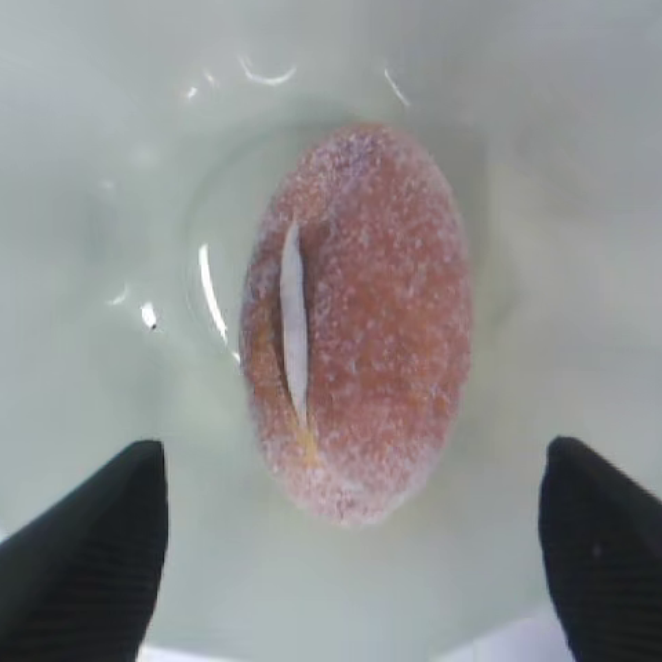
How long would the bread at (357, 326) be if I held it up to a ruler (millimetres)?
111
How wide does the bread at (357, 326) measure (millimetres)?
57
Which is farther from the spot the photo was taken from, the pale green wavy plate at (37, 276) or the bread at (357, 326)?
pale green wavy plate
